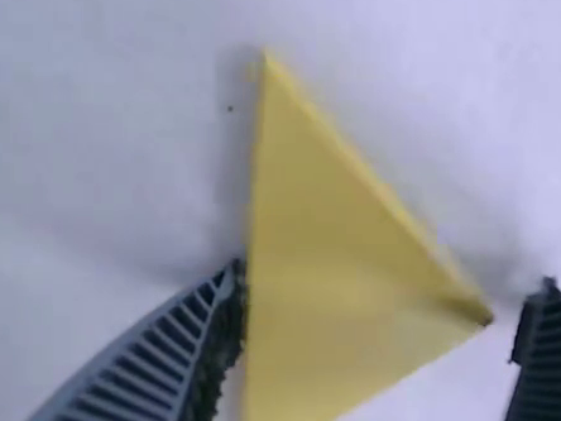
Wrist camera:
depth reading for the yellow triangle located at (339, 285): 0.120 meters.
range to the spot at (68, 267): 0.121 meters.
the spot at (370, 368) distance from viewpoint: 0.127 meters.
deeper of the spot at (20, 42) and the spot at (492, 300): The spot at (492, 300).
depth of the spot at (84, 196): 0.113 meters.
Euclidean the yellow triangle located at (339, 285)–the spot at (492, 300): 0.034 meters.
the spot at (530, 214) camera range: 0.115 meters.
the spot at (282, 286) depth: 0.120 meters.
